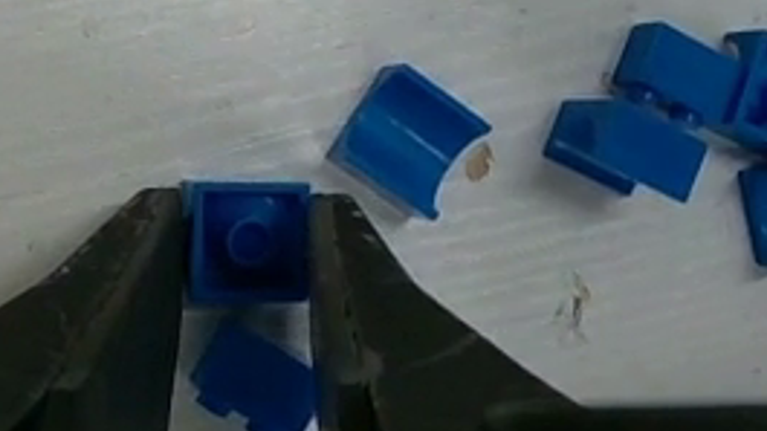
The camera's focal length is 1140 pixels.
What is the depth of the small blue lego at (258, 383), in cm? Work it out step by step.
Physical span ≈ 1.0 cm
Edge pixels: (240, 415), (280, 348)
Span in the image = sqrt((280 - 240)^2 + (415 - 348)^2) = 78 px
Distance = focal length * physical span / span in the image = 1140 * 1.0 / 78 = 14.6 cm
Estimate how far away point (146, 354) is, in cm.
10.6
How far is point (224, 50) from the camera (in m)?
0.157
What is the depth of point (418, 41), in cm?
16.4
